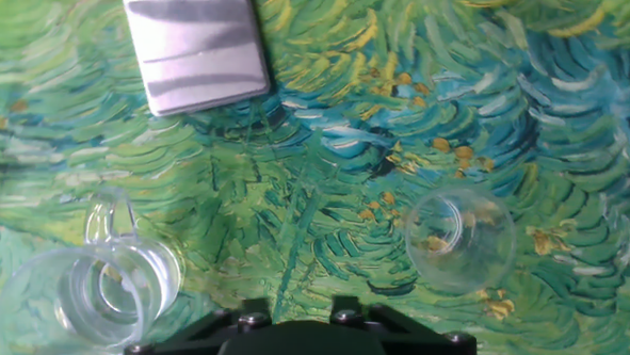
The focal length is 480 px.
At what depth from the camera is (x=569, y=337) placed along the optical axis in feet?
1.412

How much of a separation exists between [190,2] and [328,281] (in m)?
0.271

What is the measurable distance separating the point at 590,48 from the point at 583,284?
0.209 metres

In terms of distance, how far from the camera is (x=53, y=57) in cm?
42.3

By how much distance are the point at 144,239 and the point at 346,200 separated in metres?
0.182

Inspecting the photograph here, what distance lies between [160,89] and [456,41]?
10.35 inches

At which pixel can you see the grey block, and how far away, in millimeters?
[195,43], 412 millimeters

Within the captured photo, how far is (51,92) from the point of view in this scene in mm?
422

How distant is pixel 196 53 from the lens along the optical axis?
0.412 m

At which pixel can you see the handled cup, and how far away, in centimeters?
(163,274), 41.0 centimeters

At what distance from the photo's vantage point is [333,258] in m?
0.427

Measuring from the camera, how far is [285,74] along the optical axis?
1.403 ft

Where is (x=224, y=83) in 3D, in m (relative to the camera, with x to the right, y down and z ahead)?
(-0.078, -0.081, 0.412)

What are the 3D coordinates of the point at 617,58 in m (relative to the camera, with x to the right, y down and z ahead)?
(0.269, -0.106, 0.432)

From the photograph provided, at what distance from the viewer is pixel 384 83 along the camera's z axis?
429 millimetres

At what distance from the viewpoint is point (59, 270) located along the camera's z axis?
42.3cm
